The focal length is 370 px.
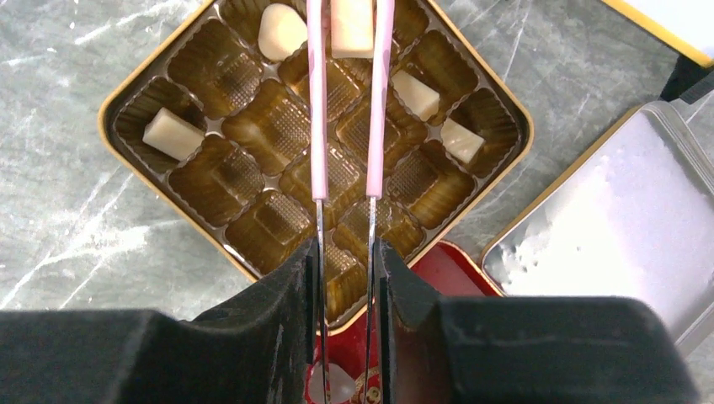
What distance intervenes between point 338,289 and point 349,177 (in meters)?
0.077

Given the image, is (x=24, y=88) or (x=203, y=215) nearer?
(x=203, y=215)

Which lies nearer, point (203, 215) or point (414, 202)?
point (203, 215)

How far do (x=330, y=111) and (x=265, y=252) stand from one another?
10.1cm

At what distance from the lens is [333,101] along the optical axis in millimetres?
244

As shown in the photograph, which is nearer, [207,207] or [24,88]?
[207,207]

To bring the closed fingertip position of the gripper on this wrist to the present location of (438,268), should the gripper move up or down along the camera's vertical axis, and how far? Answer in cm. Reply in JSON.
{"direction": "down", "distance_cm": 3.3}

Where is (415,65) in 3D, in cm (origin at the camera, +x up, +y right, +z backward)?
(8.4, 3.2, -22.6)

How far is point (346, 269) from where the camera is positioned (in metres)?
0.259

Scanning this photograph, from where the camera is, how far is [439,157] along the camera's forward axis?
23.1 centimetres

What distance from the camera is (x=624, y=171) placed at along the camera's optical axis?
0.919 ft

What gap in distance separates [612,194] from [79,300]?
0.404 metres

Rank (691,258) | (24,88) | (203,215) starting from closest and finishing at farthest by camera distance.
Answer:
(203,215)
(24,88)
(691,258)

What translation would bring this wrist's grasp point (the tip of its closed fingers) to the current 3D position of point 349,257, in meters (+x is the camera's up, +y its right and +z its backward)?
(-0.021, -0.004, -0.106)

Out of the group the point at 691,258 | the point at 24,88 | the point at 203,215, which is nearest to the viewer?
the point at 203,215

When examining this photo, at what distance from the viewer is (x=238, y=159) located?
24.3 cm

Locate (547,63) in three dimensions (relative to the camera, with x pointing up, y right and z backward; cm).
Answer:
(10.0, 13.4, -26.4)

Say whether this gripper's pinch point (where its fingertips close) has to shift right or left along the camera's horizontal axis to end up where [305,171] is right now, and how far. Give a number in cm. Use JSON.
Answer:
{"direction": "left", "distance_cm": 3.0}

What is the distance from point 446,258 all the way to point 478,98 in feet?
0.388

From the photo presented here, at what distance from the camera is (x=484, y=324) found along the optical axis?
0.110 feet

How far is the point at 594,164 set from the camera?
276 mm

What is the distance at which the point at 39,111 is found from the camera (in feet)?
0.781

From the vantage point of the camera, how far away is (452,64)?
21.5 centimetres

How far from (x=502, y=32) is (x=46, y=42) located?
0.304 m

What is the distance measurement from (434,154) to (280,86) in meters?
0.102

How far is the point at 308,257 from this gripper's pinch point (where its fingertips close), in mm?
29

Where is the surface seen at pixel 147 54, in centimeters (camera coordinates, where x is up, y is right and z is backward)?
(9.6, -14.2, -23.9)
